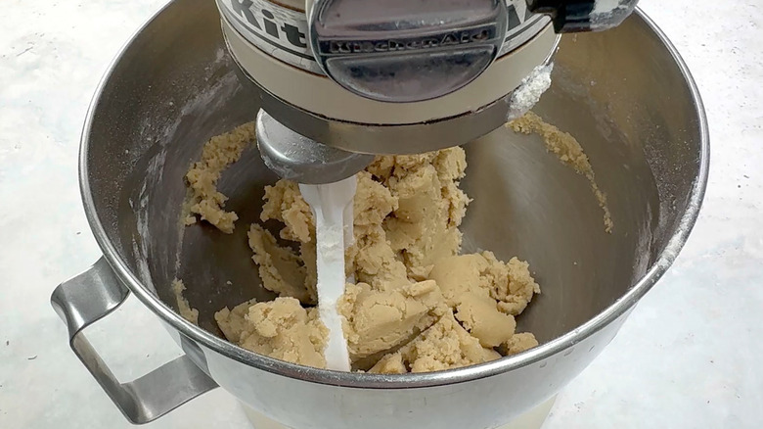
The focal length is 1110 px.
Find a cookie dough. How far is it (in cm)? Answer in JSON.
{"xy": [384, 272], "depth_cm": 49.3}
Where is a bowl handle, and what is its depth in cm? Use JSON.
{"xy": [140, 390], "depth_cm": 41.8}
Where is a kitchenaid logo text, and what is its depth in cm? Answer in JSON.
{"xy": [407, 42], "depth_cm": 28.4}
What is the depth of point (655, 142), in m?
0.432
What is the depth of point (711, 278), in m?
0.526
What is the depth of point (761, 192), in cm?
55.2
